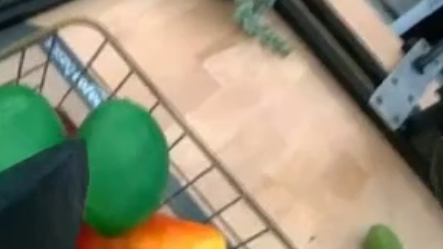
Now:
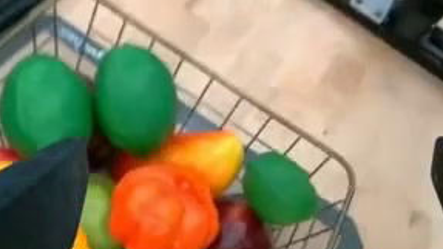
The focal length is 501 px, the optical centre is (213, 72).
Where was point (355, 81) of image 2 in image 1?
[357, 186]
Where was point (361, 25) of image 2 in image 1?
[375, 126]
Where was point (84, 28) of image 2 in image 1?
[82, 60]
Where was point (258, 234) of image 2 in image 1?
out of view
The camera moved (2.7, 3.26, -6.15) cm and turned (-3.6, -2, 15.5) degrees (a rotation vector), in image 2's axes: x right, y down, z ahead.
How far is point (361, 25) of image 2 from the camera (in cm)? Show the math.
Match in image 1: (375, 126)
Lens distortion: small
With the camera's turn undone = (375, 126) rotated by (3.6, 2, -15.5) degrees = (398, 47)
Parallax in x = 398 - 361 = 37 px
Pixels from centre = 398 - 213 = 185 px
Depth = (focal length * move right - pixels from centre * move ahead) / parallax = (501 * 2.7 - 185 * (-6.15)) / 37 = (1352.7 - (-1137.75)) / 37 = 2490.45 / 37 = 67.3 cm
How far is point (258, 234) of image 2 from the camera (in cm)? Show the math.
Match in image 1: out of view, so can't triangulate
Depth: about 39.0 cm
